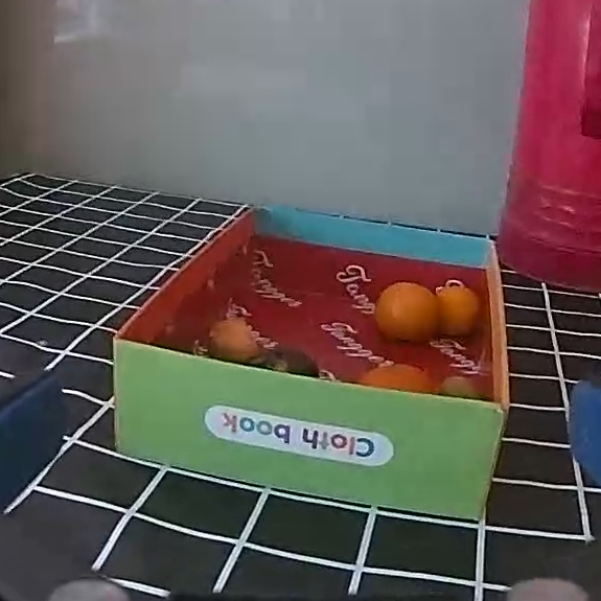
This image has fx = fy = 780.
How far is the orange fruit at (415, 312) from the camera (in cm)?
47.5
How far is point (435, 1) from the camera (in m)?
0.721
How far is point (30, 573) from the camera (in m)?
0.062
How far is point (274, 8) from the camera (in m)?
0.751
